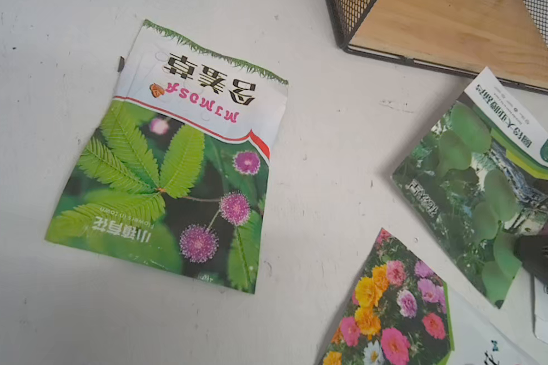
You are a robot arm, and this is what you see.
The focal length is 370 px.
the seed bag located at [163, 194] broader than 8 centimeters Yes
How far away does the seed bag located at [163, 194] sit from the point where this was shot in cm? Approx. 20.6 centimeters
